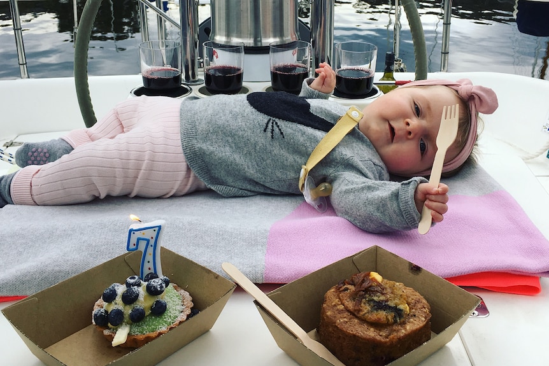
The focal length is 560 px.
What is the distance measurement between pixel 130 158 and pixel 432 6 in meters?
6.39

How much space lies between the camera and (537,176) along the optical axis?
1.45m

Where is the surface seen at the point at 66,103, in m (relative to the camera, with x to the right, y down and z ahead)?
(-0.69, -0.26, 1.85)

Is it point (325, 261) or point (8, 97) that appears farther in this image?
point (8, 97)

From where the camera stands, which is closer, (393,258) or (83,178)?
(393,258)

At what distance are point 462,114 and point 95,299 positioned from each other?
2.70 feet

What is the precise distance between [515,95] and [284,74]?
0.81 m

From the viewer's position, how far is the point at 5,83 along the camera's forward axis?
1.79 m

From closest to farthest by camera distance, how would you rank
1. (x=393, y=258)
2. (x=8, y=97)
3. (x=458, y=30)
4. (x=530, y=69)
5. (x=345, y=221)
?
(x=393, y=258) → (x=345, y=221) → (x=8, y=97) → (x=530, y=69) → (x=458, y=30)

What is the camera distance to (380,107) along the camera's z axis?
1198 millimetres

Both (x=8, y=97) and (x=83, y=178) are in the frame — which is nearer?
(x=83, y=178)

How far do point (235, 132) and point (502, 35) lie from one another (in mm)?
5550

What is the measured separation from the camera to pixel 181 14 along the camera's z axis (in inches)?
61.1

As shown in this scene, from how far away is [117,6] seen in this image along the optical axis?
23.5 ft

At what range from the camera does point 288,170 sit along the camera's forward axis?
1.15 meters

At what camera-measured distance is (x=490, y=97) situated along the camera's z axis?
1.15 meters

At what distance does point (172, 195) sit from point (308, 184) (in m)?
0.29

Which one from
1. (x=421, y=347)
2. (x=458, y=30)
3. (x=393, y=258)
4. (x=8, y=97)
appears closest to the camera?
(x=421, y=347)

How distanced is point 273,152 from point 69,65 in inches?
182

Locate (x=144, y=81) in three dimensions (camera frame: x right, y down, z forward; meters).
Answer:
(-0.35, -0.27, 1.50)

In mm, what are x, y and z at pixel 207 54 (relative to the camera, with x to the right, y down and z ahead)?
(-178, -345, 1501)

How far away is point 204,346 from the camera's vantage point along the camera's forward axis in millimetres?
743

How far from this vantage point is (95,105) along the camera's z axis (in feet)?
6.14
